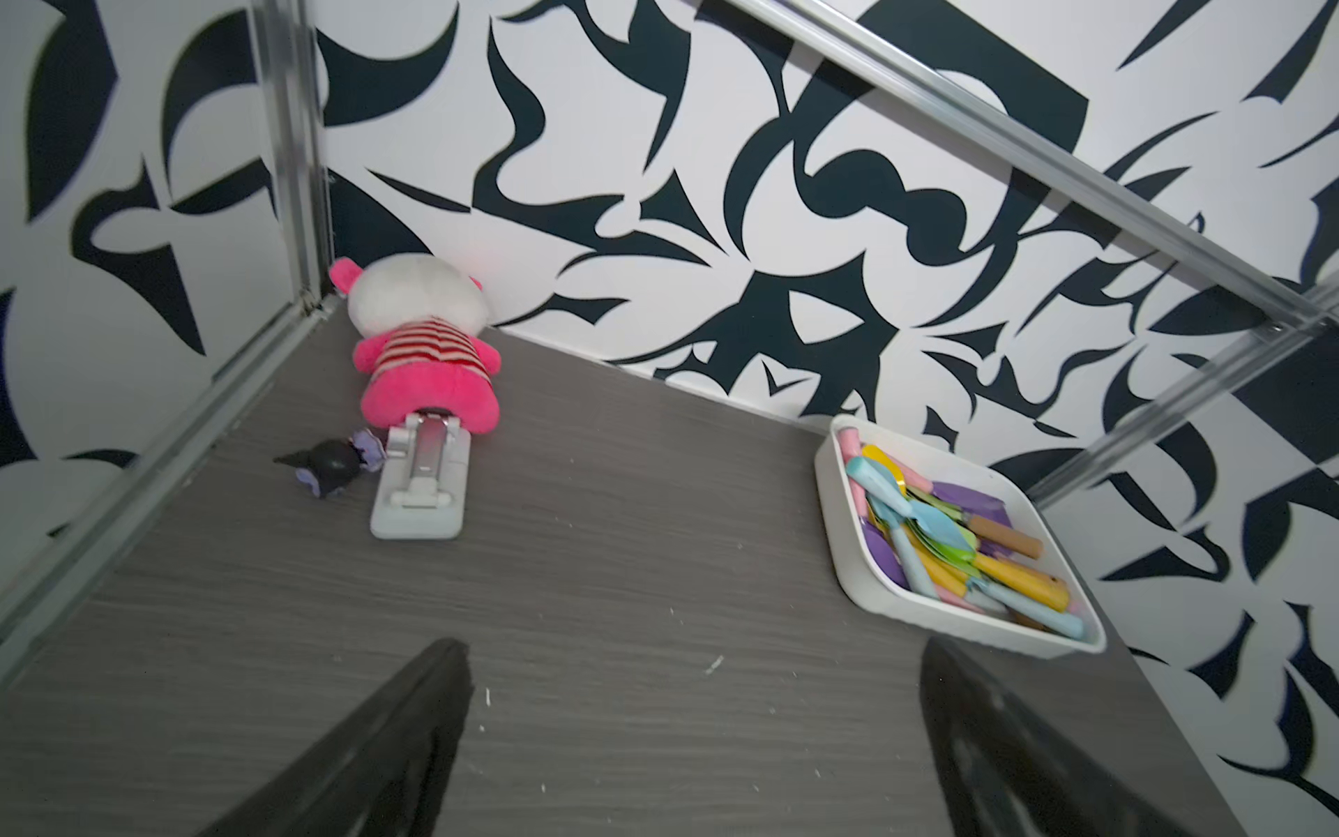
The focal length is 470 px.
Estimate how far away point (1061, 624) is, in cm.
55.2
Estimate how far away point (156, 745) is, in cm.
26.1
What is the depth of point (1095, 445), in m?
0.823
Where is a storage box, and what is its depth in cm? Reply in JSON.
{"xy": [867, 585], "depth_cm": 49.4}
